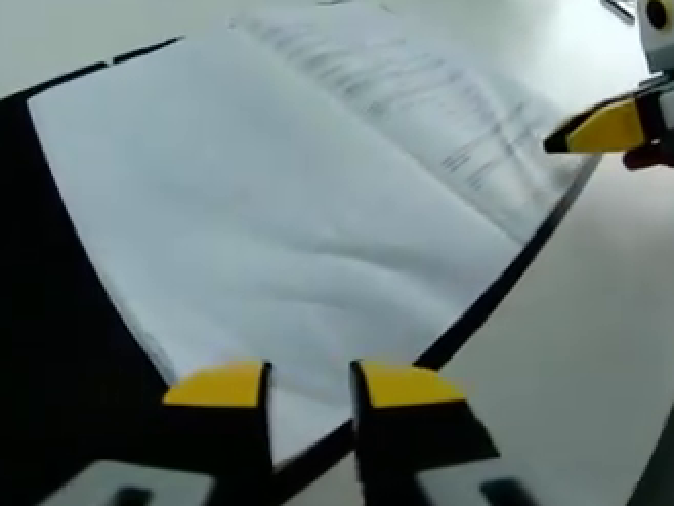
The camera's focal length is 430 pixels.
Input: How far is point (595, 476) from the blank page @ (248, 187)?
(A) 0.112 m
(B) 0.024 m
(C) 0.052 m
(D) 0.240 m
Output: D
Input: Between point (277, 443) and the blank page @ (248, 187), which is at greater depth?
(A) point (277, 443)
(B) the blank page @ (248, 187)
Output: B
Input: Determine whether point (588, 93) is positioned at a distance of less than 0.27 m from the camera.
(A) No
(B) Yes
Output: A
